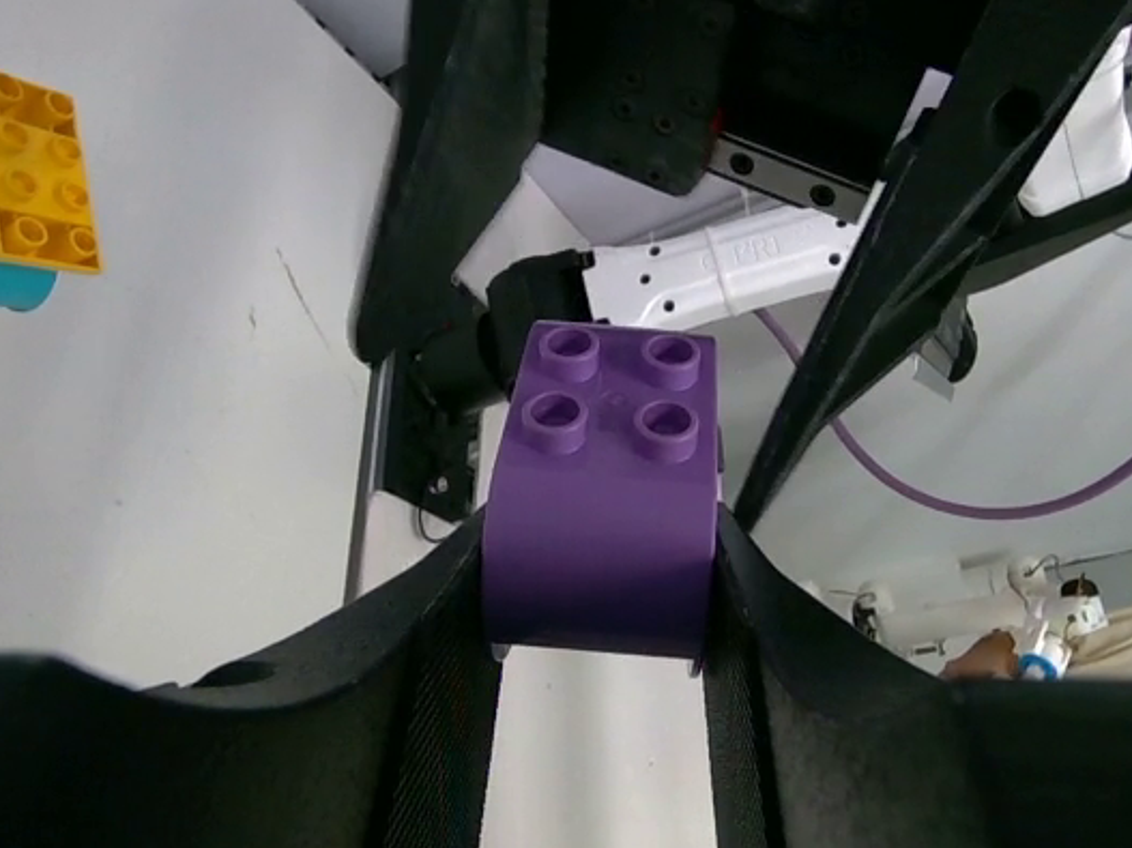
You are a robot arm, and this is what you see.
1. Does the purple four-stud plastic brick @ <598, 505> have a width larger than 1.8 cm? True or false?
true
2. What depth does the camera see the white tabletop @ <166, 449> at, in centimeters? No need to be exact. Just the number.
40
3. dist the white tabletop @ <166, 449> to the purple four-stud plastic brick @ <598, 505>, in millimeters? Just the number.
364
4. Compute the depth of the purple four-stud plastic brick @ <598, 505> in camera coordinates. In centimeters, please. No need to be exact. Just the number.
11
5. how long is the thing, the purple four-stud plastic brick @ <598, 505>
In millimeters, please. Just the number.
50
